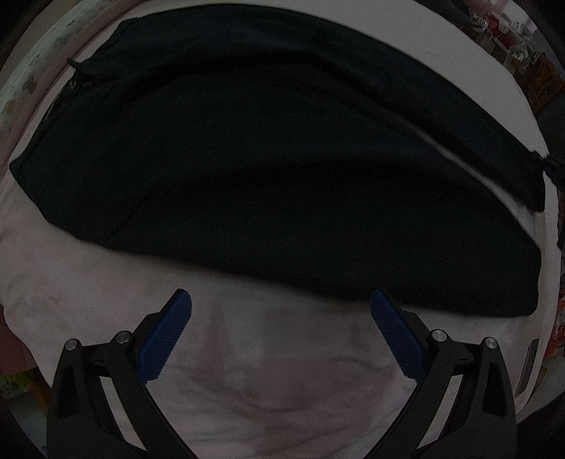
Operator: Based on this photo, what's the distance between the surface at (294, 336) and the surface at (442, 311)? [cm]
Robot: 14cm
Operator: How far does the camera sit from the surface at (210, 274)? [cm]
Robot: 14cm
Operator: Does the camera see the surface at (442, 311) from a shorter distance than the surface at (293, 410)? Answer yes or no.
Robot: no
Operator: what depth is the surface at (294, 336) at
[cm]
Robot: 14cm
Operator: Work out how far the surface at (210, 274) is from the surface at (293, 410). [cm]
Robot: 12cm
